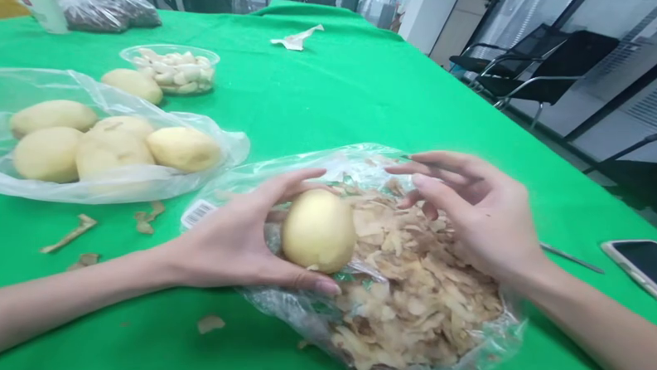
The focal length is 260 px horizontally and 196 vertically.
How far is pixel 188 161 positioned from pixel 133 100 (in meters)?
0.137

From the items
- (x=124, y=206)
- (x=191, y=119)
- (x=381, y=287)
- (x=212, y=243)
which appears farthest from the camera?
(x=191, y=119)

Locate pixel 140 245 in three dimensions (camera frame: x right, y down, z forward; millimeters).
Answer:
(-150, 63, 204)

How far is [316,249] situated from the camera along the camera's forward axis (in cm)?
16.2

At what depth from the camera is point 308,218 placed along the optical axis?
175 millimetres

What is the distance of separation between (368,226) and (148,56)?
1.599 ft

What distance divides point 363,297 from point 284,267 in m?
0.074

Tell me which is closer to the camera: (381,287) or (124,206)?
(381,287)

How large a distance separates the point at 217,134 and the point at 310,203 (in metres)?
0.177

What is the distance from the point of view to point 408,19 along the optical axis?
3.937m

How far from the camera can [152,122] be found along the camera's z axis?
0.949 ft

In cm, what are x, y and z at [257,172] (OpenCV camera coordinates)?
(-7.1, -1.7, 25.7)

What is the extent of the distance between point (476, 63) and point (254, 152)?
2.763 m

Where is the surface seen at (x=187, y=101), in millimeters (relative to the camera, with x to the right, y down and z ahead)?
(-230, -179, 419)

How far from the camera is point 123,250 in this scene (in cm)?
19.7

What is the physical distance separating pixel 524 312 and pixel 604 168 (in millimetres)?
1725

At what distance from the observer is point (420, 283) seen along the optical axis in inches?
8.22

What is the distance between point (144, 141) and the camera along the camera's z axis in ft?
0.820

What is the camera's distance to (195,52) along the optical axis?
44.6 cm

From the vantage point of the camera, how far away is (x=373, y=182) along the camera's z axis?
0.306 metres

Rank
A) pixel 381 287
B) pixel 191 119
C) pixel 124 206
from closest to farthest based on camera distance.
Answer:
pixel 381 287 < pixel 124 206 < pixel 191 119

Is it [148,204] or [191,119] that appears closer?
[148,204]
